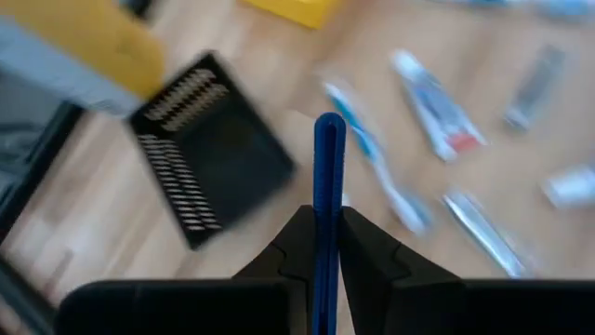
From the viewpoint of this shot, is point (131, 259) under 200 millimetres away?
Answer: Nope.
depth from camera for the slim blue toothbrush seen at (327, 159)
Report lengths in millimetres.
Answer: 92 millimetres.
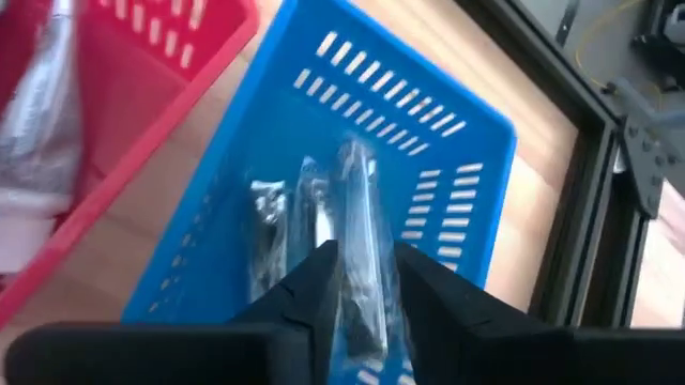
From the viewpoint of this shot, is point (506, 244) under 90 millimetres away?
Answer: Nope.
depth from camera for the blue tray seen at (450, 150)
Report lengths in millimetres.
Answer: 168 millimetres.
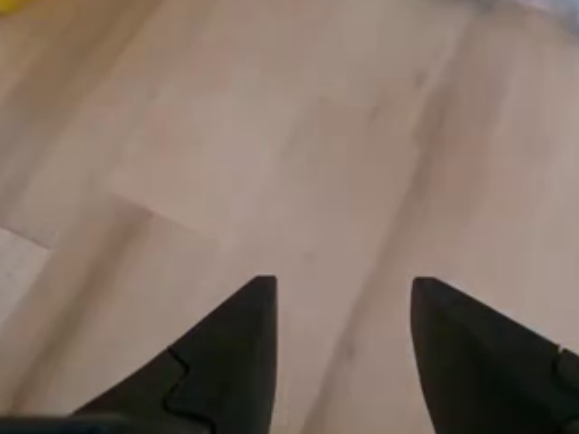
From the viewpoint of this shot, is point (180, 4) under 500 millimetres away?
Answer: Yep.
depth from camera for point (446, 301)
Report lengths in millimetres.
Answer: 92 millimetres.
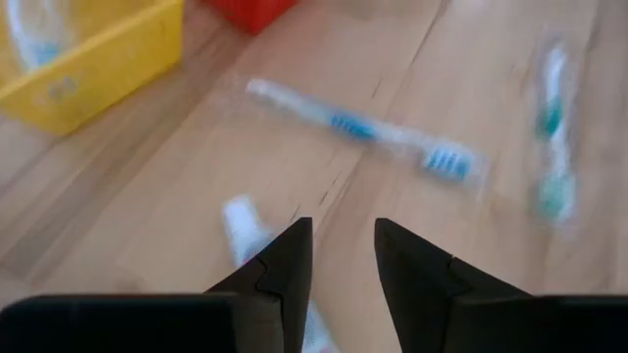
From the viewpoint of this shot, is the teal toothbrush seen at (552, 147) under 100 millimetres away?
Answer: Nope.
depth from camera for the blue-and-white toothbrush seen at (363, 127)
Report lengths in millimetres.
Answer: 208 millimetres.
